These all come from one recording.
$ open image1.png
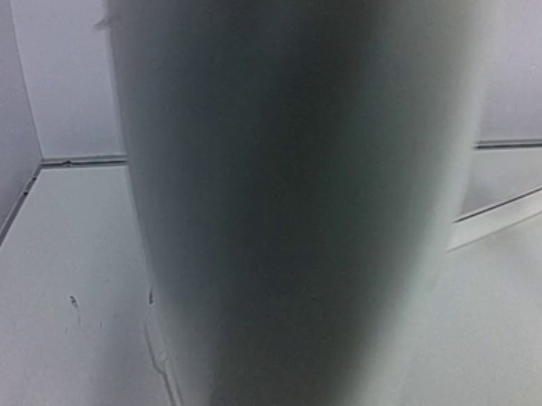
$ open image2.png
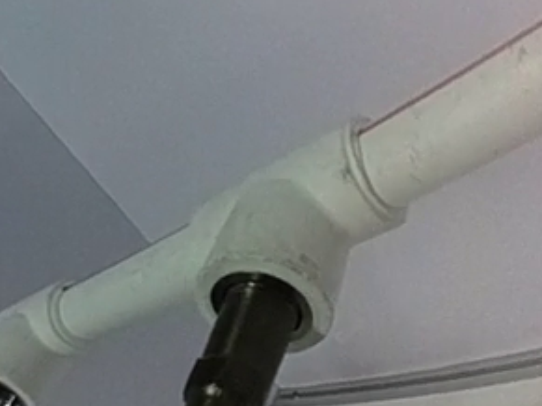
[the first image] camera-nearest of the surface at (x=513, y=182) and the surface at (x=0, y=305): The surface at (x=0, y=305)
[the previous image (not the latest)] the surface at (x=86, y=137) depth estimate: 53 centimetres
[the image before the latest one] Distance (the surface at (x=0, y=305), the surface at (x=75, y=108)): 26 centimetres
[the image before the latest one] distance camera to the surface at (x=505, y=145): 55 centimetres
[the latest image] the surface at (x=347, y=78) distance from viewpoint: 53 centimetres
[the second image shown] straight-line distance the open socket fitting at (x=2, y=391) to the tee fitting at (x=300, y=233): 16 centimetres
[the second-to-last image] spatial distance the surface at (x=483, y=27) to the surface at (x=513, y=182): 18 centimetres
